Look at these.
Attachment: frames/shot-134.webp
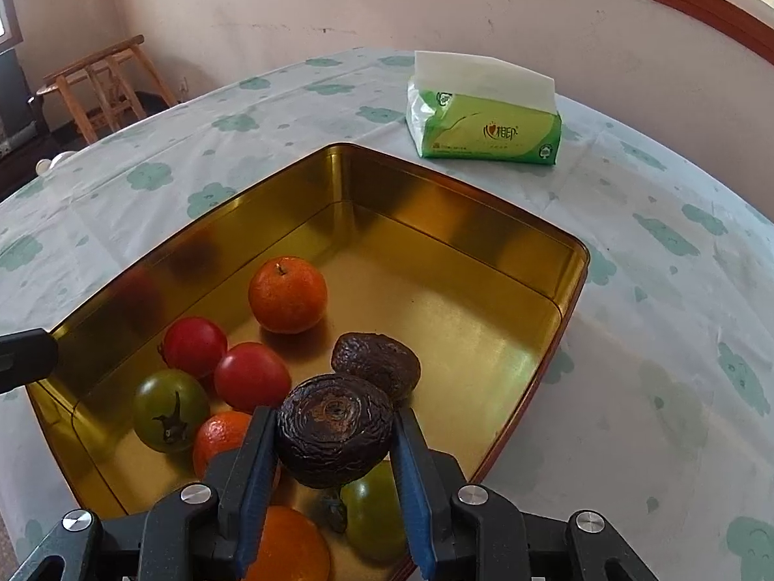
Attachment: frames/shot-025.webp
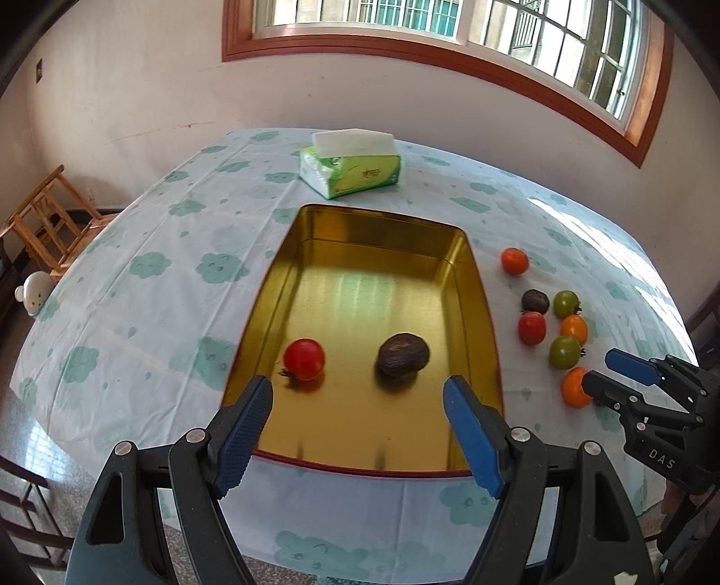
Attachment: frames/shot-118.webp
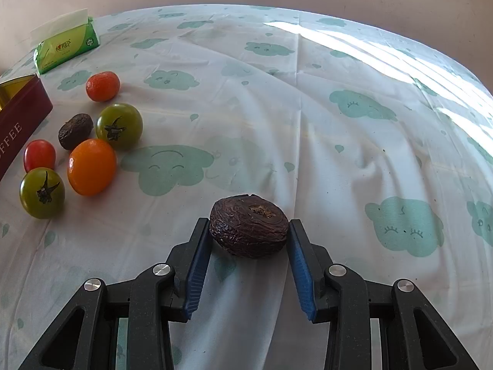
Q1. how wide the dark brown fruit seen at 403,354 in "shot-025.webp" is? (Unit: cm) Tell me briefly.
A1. 4.3 centimetres or so.

